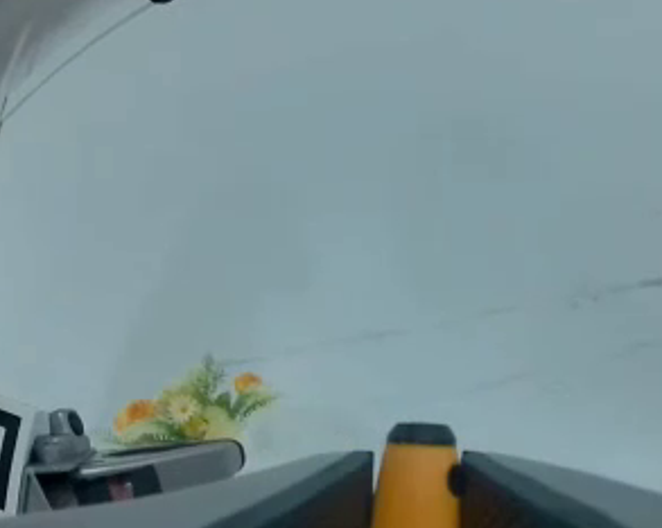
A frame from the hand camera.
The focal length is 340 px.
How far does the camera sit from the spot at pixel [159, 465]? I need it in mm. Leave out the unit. 180
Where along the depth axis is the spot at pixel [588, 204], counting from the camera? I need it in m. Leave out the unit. 0.44
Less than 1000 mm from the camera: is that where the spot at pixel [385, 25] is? yes
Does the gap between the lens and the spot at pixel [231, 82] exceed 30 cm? yes
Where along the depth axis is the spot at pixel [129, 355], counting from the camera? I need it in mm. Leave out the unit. 684
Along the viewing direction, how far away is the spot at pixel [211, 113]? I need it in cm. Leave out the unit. 71
